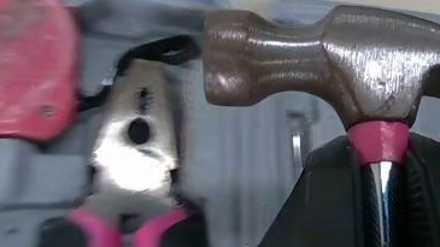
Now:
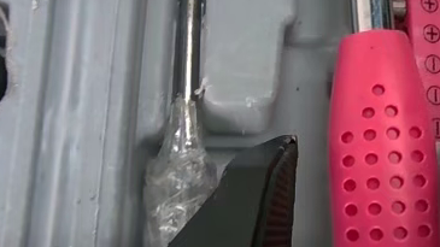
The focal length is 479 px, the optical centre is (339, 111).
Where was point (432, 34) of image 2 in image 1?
out of view
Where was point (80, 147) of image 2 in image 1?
out of view
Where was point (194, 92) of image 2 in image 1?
hidden
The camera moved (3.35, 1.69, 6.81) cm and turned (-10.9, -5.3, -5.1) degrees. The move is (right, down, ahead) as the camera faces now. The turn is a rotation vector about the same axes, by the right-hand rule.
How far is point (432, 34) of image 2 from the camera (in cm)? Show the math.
Same point in image 1: out of view, so can't triangulate
Estimated depth: about 11.1 cm
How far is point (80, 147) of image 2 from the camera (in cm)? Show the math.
Same point in image 1: out of view, so can't triangulate
Estimated depth: about 8.7 cm
